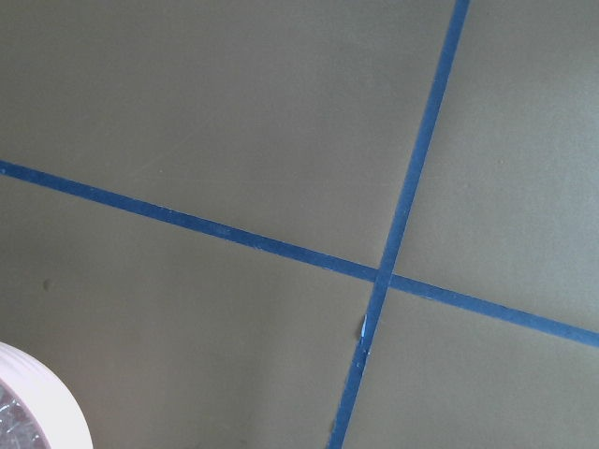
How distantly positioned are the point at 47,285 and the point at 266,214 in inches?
6.55

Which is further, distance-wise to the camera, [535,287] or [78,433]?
[535,287]

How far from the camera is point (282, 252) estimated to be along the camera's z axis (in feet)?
1.026

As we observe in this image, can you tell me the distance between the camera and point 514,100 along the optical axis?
317 mm

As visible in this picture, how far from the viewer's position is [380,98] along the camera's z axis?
0.318 m

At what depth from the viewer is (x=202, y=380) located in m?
0.308

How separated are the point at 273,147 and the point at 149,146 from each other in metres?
0.091

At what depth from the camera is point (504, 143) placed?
0.316m

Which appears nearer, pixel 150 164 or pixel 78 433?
pixel 78 433

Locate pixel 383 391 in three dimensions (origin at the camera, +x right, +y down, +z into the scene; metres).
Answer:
(0.059, 0.120, 0.307)

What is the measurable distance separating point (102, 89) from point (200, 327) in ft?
0.624

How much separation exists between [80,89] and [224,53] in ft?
0.361

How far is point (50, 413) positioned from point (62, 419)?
0.012 meters

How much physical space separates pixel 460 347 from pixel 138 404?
23.4cm

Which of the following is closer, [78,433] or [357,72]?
[78,433]

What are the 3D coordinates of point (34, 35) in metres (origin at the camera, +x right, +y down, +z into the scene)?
(-0.200, -0.141, 0.323)

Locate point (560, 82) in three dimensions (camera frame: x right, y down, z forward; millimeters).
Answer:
(191, -104, 318)

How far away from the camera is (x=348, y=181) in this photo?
0.315 m

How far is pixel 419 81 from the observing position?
318 mm

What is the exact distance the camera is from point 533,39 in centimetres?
32.0

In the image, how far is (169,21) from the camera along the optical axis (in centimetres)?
32.3
